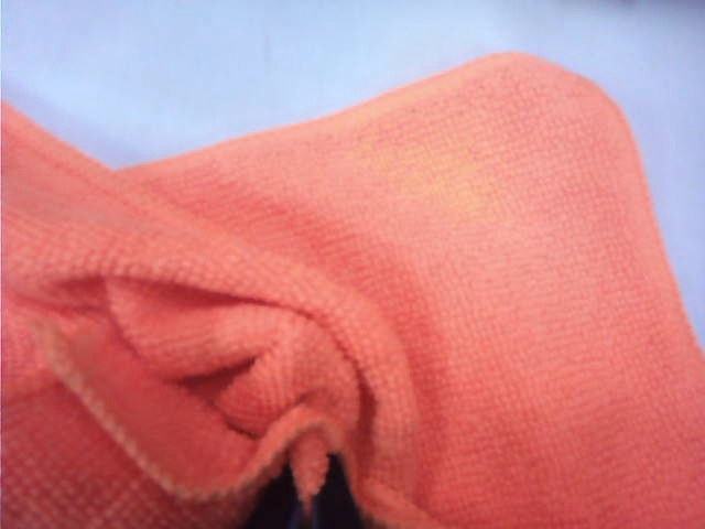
Tell me how far into the scene the spot at (76, 481) sits, measured from the camera. In inches, please. Tell me briefly.
Answer:
Its depth is about 3 inches.
How far into the scene is the spot at (594, 235), counting from the camera in inches? Tell me briefly.
Answer:
Somewhere near 4 inches.
need distance the spot at (632, 261) to the spot at (476, 87)
In inches, please. Tell me briefly.
Answer:
2 inches
